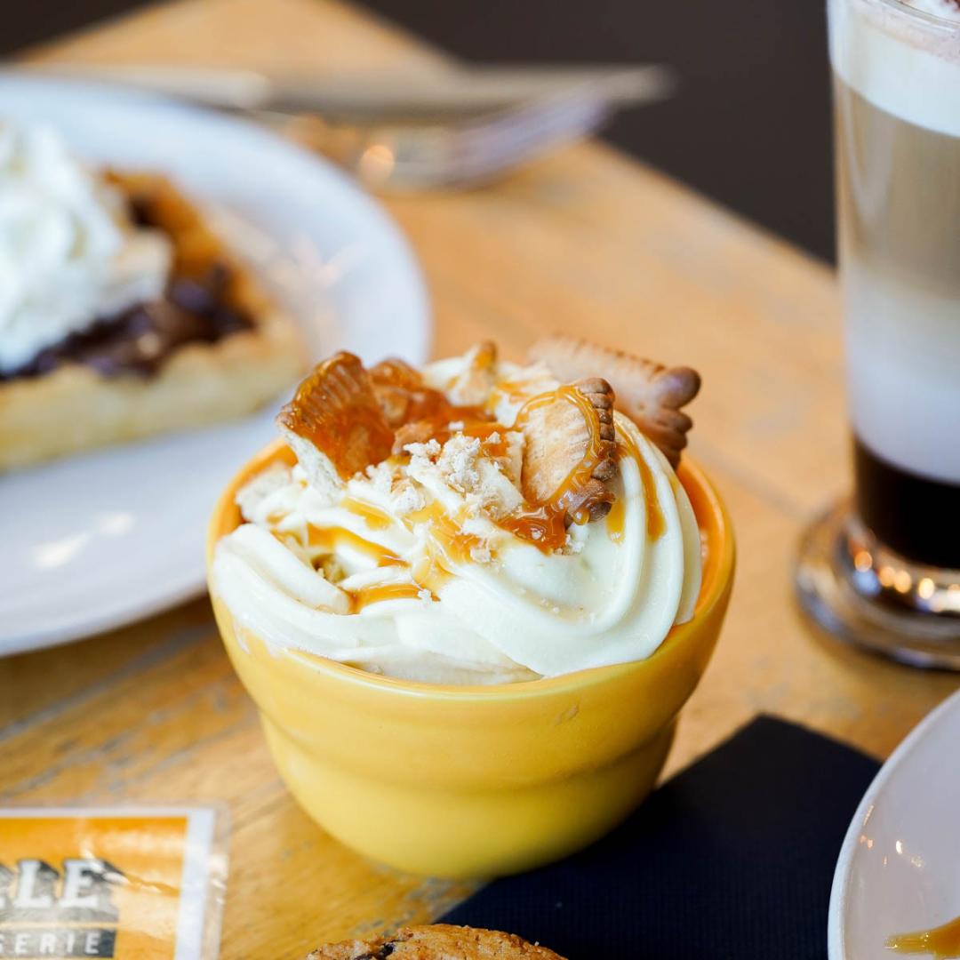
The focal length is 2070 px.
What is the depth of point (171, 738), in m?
0.453
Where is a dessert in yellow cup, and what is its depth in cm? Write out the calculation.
Position in the image: (473, 733)
Edge pixels: (270, 745), (681, 707)
Apparent size = √((681 - 270)² + (745 - 707)²) = 413 px
True size ≈ 7.5 cm
Distance = focal length · true size / apparent size = 2070 · 7.5 / 413 = 37.6 cm
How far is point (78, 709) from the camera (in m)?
0.461
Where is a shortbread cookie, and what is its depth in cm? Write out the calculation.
Position in the image: (631, 386)
Edge pixels: (544, 338), (692, 422)
Apparent size = √((692 - 544)² + (422 - 338)²) = 170 px
True size ≈ 3.3 cm
Distance = focal length · true size / apparent size = 2070 · 3.3 / 170 = 40.2 cm
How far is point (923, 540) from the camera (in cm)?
48.3
